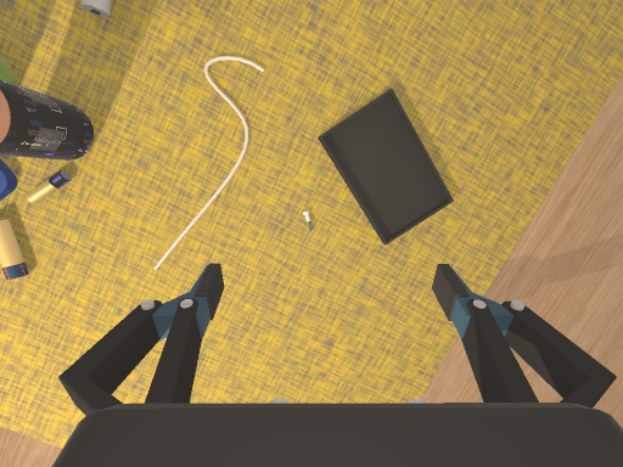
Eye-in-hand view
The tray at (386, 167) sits 40 cm from the camera.
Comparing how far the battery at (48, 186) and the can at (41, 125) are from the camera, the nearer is the can.
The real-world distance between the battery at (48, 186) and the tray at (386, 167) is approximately 40 cm.
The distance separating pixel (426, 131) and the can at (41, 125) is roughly 41 cm.
